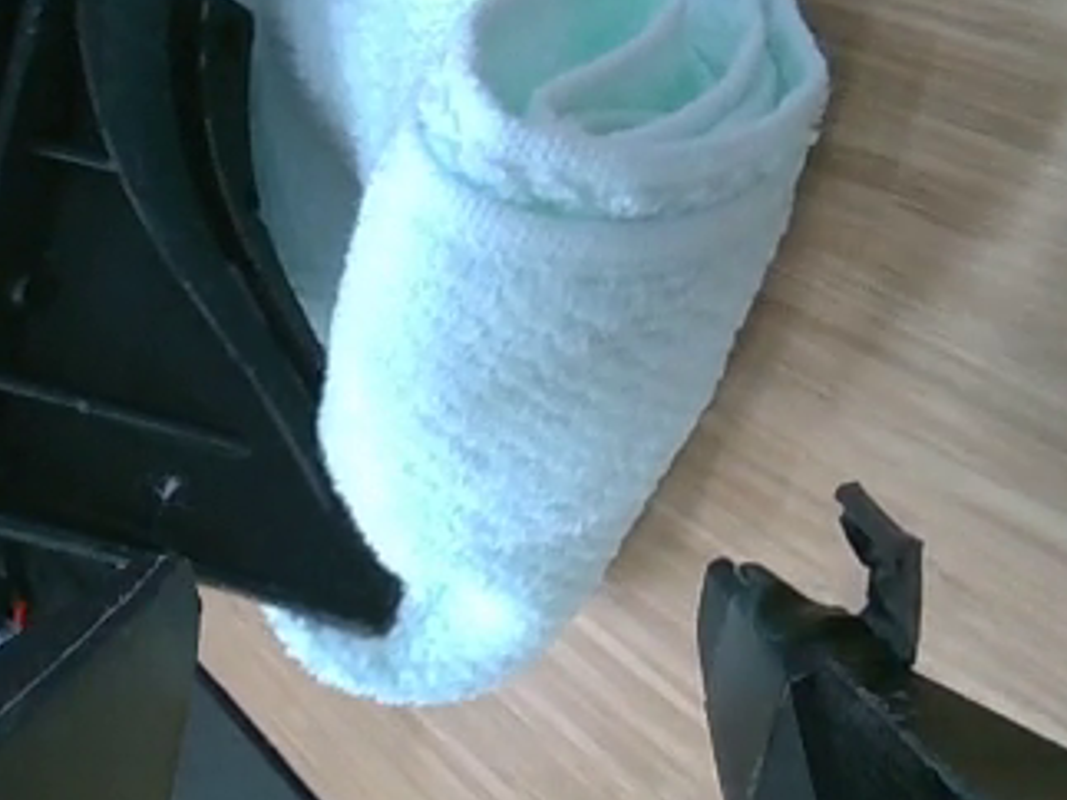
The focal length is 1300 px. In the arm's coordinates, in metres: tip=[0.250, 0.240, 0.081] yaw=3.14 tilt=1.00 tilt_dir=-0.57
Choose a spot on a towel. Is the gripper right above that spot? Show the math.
Towel: pixel (540, 87)
Spot straight below the gripper: (829, 447)
Offset right in the picture ≈ -0.013 m
Offset up in the picture ≈ 0.053 m
Picture right, in the arm's axes = (cos(yaw), sin(yaw)) = (cos(3.14), sin(3.14)) = (-1.000, 0.002)
Picture up, in the arm's axes = (-sin(yaw), cos(yaw)) = (-0.002, -1.000)
Move = offset right × picture right + offset up × picture up = -0.013 × (-1.000, 0.002) + 0.053 × (-0.002, -1.000) = (0.013, -0.053) m
New position = tip + move = (0.250, 0.240) + (0.013, -0.053) = (0.263, 0.187) m
Distance to move = √(0.013² + (-0.053)²) = 0.055 m
Lined up (within 0.02 m)? 0.055 ≥ 0.02, so no
